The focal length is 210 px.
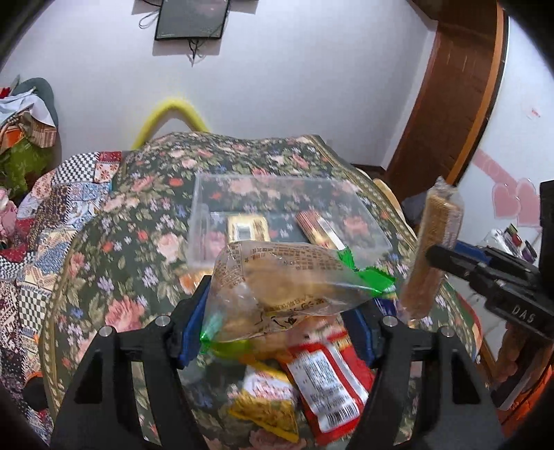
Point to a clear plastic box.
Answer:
(277, 215)

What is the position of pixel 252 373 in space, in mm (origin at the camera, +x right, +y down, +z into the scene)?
(-24, 144, 167)

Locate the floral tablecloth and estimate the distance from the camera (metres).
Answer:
(114, 277), 0.217 metres

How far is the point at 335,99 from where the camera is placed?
4.739 ft

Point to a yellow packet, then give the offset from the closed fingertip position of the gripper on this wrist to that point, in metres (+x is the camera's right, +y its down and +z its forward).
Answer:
(267, 405), offset (-0.009, 0.122, 0.003)

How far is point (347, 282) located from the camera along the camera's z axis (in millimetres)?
85

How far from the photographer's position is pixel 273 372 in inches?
6.86

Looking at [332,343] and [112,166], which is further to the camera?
[112,166]

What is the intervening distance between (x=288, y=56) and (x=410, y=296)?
1505 mm

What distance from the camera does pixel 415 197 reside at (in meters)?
1.546

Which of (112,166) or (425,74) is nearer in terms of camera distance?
(112,166)

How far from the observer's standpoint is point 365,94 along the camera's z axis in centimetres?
148.0

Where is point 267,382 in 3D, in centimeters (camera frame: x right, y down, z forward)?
(-0.9, 14.8, 15.8)

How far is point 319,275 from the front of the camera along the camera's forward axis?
0.088 meters

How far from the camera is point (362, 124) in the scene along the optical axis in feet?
5.601

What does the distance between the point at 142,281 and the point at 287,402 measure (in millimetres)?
217

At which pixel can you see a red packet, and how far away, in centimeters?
[329, 384], 15.3 centimeters

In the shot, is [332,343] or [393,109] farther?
[393,109]

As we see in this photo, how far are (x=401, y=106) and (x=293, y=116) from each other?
124.4 cm

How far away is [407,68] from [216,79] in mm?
1753

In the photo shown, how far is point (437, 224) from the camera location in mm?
127
